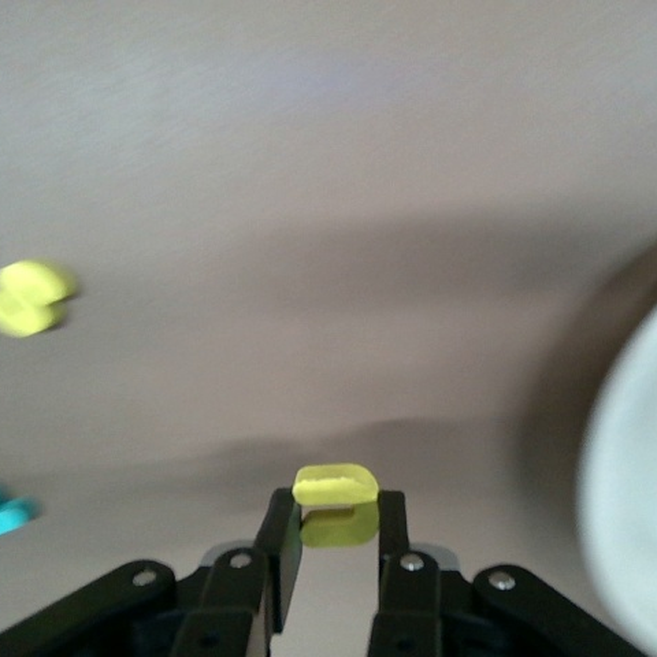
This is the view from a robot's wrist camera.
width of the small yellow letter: 23 mm
